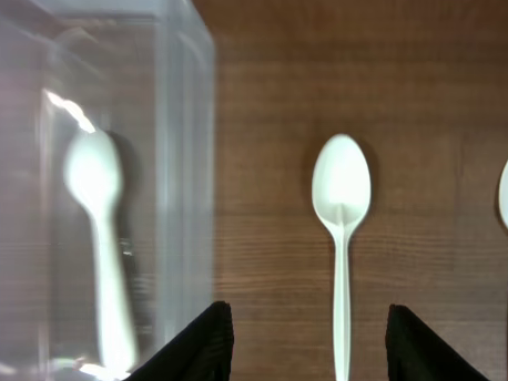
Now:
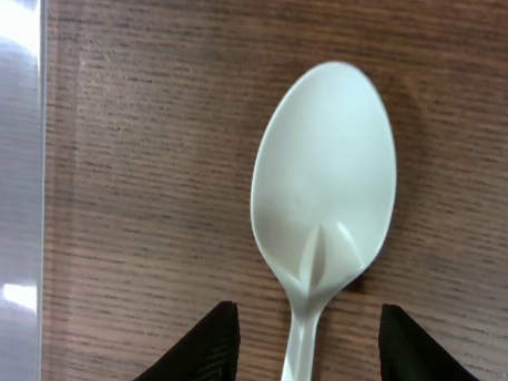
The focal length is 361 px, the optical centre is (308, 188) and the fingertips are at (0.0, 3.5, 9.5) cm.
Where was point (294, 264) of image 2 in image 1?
[334, 220]
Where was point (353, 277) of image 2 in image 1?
[359, 223]
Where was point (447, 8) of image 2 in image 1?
[376, 109]
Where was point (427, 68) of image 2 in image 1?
[373, 132]
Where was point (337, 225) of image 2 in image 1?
[349, 202]
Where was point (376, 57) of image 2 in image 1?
[352, 131]
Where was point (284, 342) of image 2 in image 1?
[333, 262]
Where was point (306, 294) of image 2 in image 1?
[342, 232]
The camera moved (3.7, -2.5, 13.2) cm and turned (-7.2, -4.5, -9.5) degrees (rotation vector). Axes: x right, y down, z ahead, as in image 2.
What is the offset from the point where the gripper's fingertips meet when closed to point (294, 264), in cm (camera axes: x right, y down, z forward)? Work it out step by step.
Match in image 1: (334, 220)
Lens distortion: small
With the camera's turn undone = (334, 220) rotated by (7.2, 4.5, 9.5) degrees = (361, 181)
Shift in y = 181 - 264 = -83 px
Pixels from centre = 181 - 188 = -7 px
Depth = (focal length * move down - pixels from centre * move ahead) / shift = (361 * (-2.5) - (-7) * 13.2) / (-83) = (-902.5 - (-92.4)) / (-83) = -810.1 / (-83) = 9.8 cm
Right of the camera = (x - centre x) * depth / focal length = (294 - 308) * 9.8 / 361 = -0.4 cm
Down from the camera = (y - centre y) * depth / focal length = (264 - 188) * 9.8 / 361 = 2.1 cm
From the fingertips = (right, down, depth) - fingertips = (-0.4, 2.1, 9.8) - (0.0, 3.5, 9.5) = (-0.4, -1.4, 0.3) cm
If I closed now, would that point be between the fingertips? maybe
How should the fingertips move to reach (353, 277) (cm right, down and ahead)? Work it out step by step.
Match in image 1: (359, 223)
Lens distortion: small
With the camera's turn undone = (359, 223) rotated by (7.2, 4.5, 9.5) degrees = (385, 188)
Shift in y = 188 - 277 = -89 px
Pixels from centre = 188 - 188 = 0 px
Depth = (focal length * move down - pixels from centre * move ahead) / shift = (361 * (-2.5) - 0 * 13.2) / (-89) = (-902.5 - 0) / (-89) = -902.5 / (-89) = 10.1 cm
Right of the camera = (x - centre x) * depth / focal length = (353 - 308) * 10.1 / 361 = 1.3 cm
Down from the camera = (y - centre y) * depth / focal length = (277 - 188) * 10.1 / 361 = 2.5 cm
From the fingertips = (right, down, depth) - fingertips = (1.3, 2.5, 10.1) - (0.0, 3.5, 9.5) = (1.3, -1.0, 0.6) cm
If I closed now, would that point be between the fingertips? maybe
